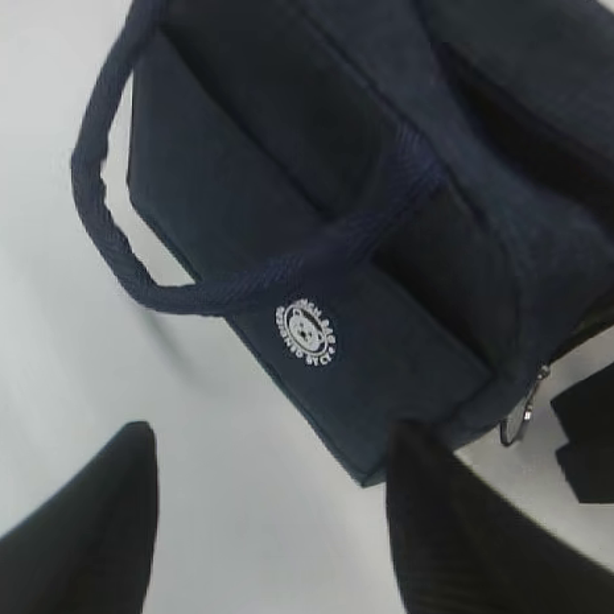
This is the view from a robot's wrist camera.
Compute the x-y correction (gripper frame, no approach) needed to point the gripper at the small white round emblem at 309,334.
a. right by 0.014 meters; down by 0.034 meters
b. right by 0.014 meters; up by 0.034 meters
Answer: a. right by 0.014 meters; down by 0.034 meters
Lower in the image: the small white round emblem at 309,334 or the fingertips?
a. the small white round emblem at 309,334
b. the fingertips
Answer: b. the fingertips
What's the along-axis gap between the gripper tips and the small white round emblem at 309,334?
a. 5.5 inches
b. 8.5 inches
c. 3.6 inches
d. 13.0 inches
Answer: a. 5.5 inches
